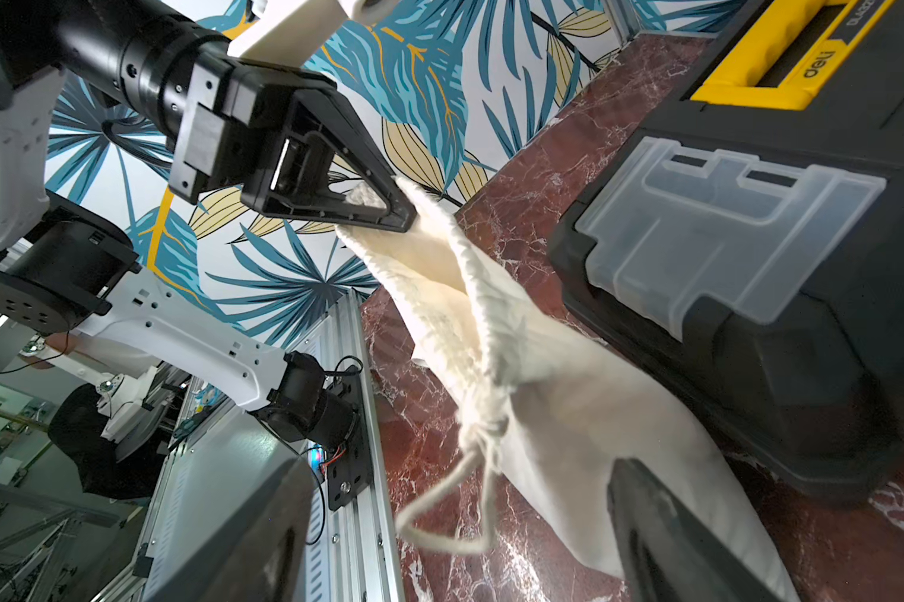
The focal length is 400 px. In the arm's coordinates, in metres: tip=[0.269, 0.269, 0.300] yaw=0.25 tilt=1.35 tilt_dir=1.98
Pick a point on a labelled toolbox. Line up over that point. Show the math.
Labelled toolbox: at (821, 188)
Going straight down, the gripper lands at: (619, 575)
Gap right in the image ≈ 0.137 m
Gap up in the image ≈ 0.124 m
Image right, in the arm's axes = (cos(yaw), sin(yaw)) = (cos(0.25), sin(0.25)) = (0.969, 0.247)
Image up, in the arm's axes = (-sin(yaw), cos(yaw)) = (-0.247, 0.969)
Move = gap right × image right + gap up × image up = 0.137 × (0.969, 0.247) + 0.124 × (-0.247, 0.969) = (0.102, 0.154) m
Target = tip + move = (0.269, 0.269) + (0.102, 0.154) = (0.371, 0.423) m
Length of the move = √(0.102² + 0.154²) = 0.185 m
Lined up to begin with (within 0.02 m)? 0.185 ≥ 0.02, so no
